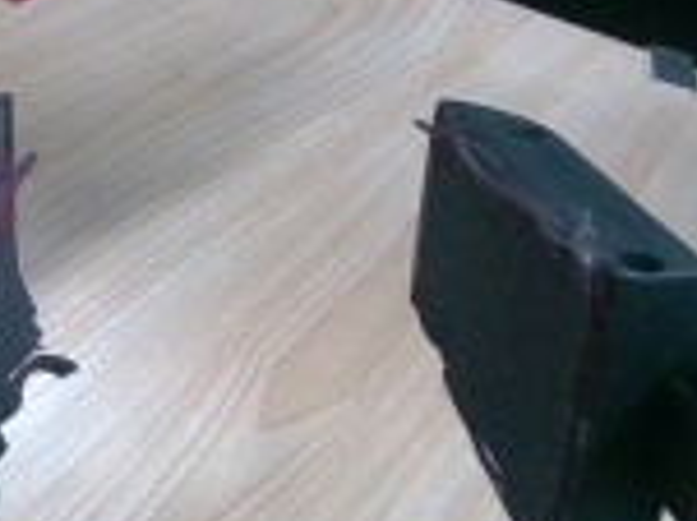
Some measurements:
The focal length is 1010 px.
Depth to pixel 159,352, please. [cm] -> 27.7 centimeters.
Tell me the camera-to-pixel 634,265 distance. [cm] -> 8.2 centimeters.
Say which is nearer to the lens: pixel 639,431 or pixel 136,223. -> Pixel 639,431.
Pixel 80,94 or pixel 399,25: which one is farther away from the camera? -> Pixel 399,25.
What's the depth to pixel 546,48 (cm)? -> 52.9 centimeters.
